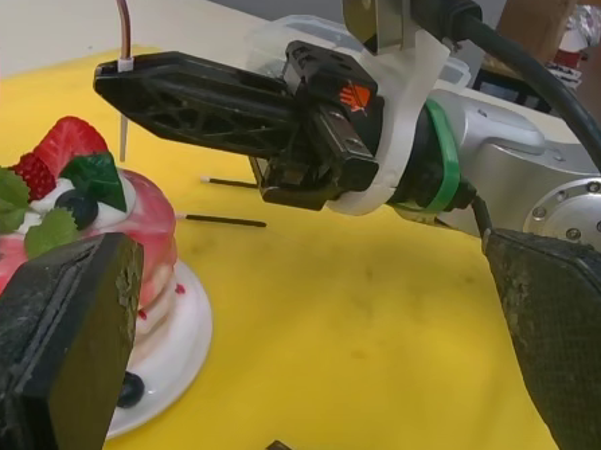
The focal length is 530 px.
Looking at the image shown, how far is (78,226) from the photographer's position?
18.0 centimetres

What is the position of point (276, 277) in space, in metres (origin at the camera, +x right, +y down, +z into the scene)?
(-0.014, 0.028, 0.295)

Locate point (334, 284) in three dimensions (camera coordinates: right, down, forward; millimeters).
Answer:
(17, 32, 300)

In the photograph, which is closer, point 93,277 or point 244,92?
point 93,277

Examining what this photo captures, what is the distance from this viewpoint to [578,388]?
0.250ft

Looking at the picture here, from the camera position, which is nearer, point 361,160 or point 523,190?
point 361,160

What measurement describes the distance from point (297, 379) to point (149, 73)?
14.7cm

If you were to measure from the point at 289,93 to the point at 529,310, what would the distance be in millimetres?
146

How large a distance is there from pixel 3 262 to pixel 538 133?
22.7 centimetres

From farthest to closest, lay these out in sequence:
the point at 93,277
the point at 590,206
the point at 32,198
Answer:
the point at 590,206 > the point at 32,198 > the point at 93,277

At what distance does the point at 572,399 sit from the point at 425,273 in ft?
0.808

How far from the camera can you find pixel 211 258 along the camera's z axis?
0.297m

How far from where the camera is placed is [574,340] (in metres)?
0.077

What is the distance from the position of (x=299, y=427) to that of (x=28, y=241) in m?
0.130

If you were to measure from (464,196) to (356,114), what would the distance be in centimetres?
6.4

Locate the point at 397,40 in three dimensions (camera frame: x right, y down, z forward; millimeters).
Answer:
(33, -65, 186)

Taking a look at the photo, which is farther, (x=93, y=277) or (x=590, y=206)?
(x=590, y=206)

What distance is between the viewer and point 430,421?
0.239 m

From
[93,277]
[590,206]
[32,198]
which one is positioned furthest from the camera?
[590,206]

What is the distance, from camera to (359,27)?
193 mm

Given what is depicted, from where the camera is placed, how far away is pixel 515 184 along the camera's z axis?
239 millimetres

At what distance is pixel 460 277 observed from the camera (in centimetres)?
32.5

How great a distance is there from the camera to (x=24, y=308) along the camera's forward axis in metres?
0.066
